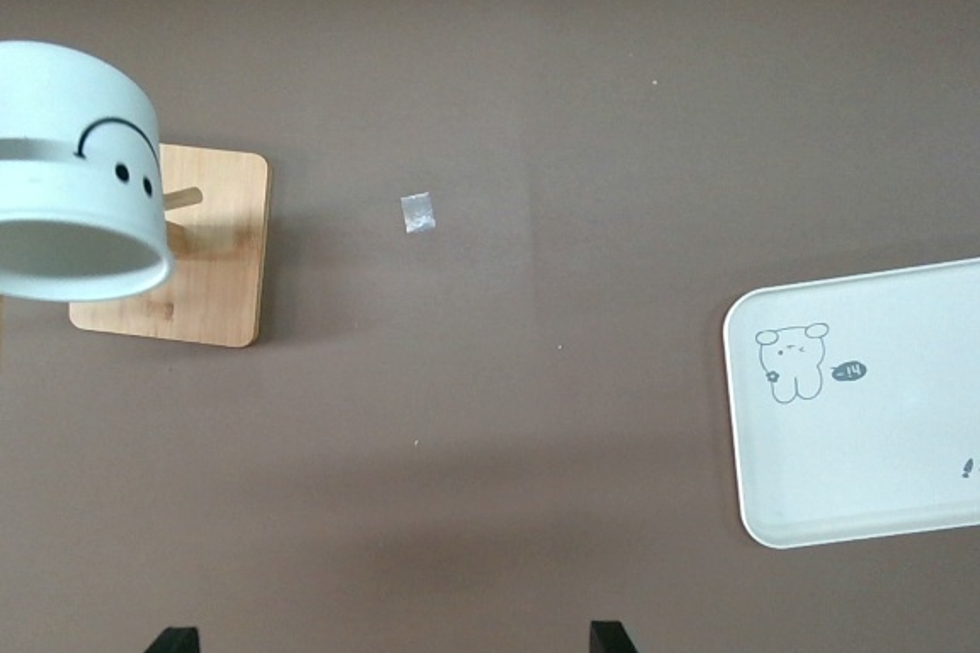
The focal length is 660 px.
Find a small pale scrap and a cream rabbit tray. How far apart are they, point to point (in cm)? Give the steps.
Small pale scrap: pixel (419, 213), depth ≈ 53.9 cm
Cream rabbit tray: pixel (853, 373), depth ≈ 53.8 cm
Difference across the image ≈ 38.0 cm
Depth difference = 53.9 − 53.8 = 0.1 cm
Total distance = √(difference across the image² + depth difference²) = √(38.0² + 0.1²) = 38.0 cm
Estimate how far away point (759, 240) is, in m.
0.531
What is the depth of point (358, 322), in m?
0.550
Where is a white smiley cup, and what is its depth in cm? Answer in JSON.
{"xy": [48, 196], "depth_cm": 25.7}
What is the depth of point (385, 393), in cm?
55.5
